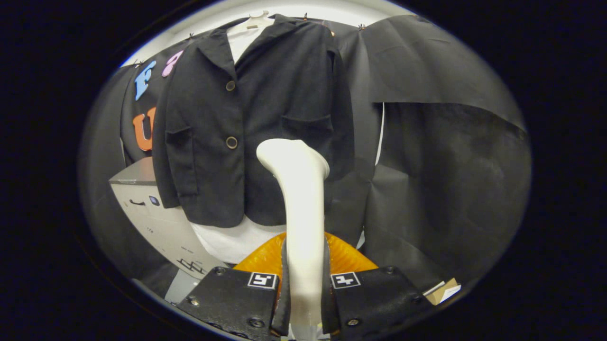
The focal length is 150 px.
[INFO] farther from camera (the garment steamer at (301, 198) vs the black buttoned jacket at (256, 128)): The black buttoned jacket
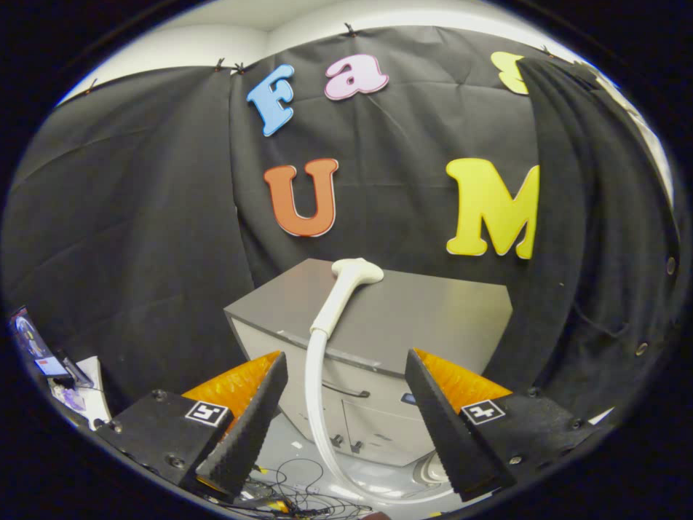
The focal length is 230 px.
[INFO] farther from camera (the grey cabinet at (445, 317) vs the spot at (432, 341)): The grey cabinet at (445, 317)
